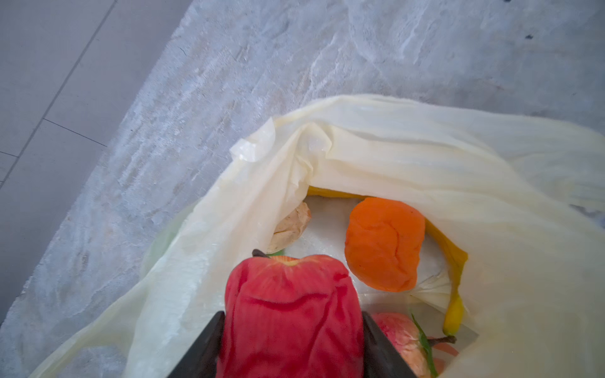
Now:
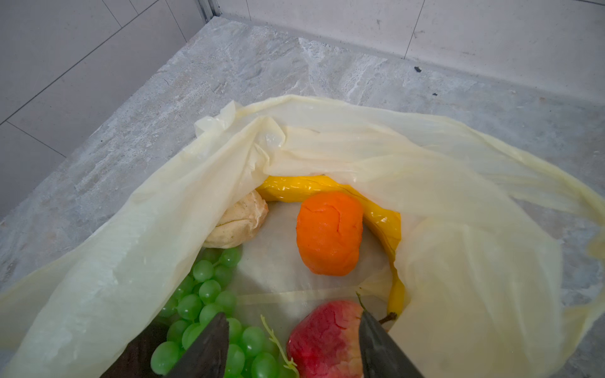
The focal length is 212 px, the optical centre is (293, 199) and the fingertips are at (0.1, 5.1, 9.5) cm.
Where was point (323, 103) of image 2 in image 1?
[383, 104]
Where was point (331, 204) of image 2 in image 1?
[387, 221]
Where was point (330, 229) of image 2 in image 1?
[386, 252]
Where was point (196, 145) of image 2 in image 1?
[233, 170]
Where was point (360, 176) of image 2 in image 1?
[432, 210]
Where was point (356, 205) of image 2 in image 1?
[418, 222]
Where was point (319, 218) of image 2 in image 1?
[373, 237]
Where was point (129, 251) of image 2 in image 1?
[190, 302]
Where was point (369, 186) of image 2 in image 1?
[442, 223]
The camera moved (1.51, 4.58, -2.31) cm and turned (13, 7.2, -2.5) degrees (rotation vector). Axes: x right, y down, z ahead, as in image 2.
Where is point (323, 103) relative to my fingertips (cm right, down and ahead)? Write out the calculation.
In image 1: (383, 104)
Lens distortion: small
Without the rotation = (383, 104) rotated by (-13, -7.2, 2.5) degrees = (351, 163)
Shift in y = 163 - 103 = 60 px
Pixels from centre = 163 - 199 = -36 px
Depth = (focal length * move down - pixels from centre * move ahead) / shift = (212 * 4.58 - (-36) * (-2.31)) / 60 = (970.96 - 83.16) / 60 = 887.8 / 60 = 14.8 cm
Right of the camera: about 2.1 cm
Down from the camera: about -6.3 cm
Offset = (right, down, depth) - fingertips = (2.1, -6.3, 14.8) - (0.1, 5.1, 9.5) = (2.0, -11.4, 5.3) cm
If I closed now, would that point be between the fingertips? no
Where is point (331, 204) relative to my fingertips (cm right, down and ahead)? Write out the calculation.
In image 1: (387, 221)
Lens distortion: small
Without the rotation = (387, 221) rotated by (-13, -7.2, 2.5) degrees = (358, 273)
Shift in y = 273 - 204 = 69 px
Pixels from centre = 273 - 199 = 74 px
Depth = (focal length * move down - pixels from centre * move ahead) / shift = (212 * 4.58 - 74 * (-2.31)) / 69 = (970.96 - (-170.94)) / 69 = 1141.9 / 69 = 16.5 cm
Right of the camera = (x - centre x) * depth / focal length = (331 - 293) * 16.5 / 212 = 3.0 cm
Down from the camera = (y - centre y) * depth / focal length = (204 - 199) * 16.5 / 212 = 0.4 cm
Offset = (right, down, depth) - fingertips = (3.0, 0.4, 16.5) - (0.1, 5.1, 9.5) = (2.9, -4.7, 7.0) cm
If I closed now, would that point be between the fingertips? no
